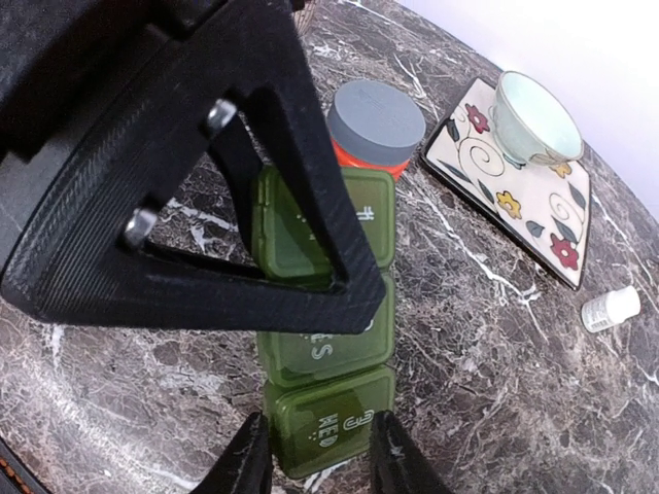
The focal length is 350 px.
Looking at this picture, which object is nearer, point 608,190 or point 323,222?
point 323,222

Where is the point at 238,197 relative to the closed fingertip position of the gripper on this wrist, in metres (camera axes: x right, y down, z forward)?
(-0.026, -0.068, 0.015)

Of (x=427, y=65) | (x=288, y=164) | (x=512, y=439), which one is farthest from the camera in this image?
(x=427, y=65)

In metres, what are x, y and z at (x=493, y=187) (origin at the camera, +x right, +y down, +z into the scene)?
(0.170, -0.058, 0.313)

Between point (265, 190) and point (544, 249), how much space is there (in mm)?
310

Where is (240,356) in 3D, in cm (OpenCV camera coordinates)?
(-4.9, 6.7, 20.7)

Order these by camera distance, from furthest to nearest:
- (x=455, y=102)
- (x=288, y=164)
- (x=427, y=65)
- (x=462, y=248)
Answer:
1. (x=427, y=65)
2. (x=455, y=102)
3. (x=462, y=248)
4. (x=288, y=164)

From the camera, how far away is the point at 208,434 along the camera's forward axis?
182 mm

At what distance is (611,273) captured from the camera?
332 millimetres

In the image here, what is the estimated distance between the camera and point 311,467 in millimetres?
87

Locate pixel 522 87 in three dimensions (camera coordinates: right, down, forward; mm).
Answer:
(228, -179, 323)

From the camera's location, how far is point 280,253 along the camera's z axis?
0.268ft

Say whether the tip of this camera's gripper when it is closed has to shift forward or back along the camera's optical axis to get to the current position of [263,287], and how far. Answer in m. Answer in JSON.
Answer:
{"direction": "back", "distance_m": 0.027}

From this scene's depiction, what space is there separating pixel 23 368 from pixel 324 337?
0.21 metres

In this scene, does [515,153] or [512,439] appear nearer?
[512,439]

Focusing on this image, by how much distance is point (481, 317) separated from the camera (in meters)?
0.26

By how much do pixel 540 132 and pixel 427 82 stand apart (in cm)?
14.5

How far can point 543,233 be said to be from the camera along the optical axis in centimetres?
30.8

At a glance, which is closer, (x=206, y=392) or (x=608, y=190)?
(x=206, y=392)

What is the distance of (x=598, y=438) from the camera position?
23.6 cm

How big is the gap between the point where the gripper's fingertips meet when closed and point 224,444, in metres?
0.12

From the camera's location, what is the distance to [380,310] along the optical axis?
0.10 meters

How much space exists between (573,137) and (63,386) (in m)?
0.51

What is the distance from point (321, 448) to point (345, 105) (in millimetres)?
151

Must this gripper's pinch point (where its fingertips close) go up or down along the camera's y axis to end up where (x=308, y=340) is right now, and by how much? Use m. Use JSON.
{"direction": "up", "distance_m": 0.029}

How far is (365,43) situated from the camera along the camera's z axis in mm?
385

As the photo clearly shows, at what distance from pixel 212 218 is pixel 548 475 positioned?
34.6 cm
